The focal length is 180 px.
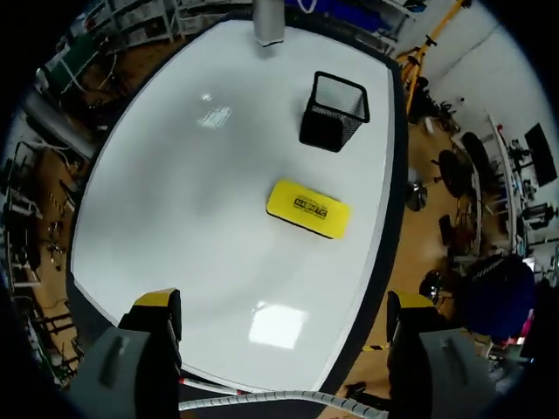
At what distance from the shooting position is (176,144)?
25.9cm

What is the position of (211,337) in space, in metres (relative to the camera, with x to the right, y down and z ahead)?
(-0.110, 0.189, 0.219)

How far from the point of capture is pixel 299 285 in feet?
0.82

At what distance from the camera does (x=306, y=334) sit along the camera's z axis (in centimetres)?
23.7

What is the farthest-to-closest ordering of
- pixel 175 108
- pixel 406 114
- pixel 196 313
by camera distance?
pixel 406 114
pixel 175 108
pixel 196 313

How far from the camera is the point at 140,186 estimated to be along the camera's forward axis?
241mm

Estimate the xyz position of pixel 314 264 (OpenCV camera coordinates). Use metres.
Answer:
(0.044, 0.072, 0.256)

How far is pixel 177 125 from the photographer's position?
264mm

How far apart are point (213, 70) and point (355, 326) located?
57.8 cm

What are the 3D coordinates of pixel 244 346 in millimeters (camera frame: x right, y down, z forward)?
(-60, 203, 223)

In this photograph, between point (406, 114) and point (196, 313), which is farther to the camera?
point (406, 114)

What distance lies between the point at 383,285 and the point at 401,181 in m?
0.20

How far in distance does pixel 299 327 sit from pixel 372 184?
0.855 feet

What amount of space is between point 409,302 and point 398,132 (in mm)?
393

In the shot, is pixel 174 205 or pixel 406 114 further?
pixel 406 114

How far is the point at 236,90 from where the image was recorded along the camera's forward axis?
0.29 meters

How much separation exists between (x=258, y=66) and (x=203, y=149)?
0.23 meters

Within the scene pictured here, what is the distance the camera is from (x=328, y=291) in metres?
0.25

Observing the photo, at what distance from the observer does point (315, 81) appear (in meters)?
0.19

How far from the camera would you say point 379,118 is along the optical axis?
31.8cm

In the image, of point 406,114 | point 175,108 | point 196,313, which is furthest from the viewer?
point 406,114

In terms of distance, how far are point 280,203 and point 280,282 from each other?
11.0cm

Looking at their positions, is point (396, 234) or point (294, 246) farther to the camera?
point (396, 234)
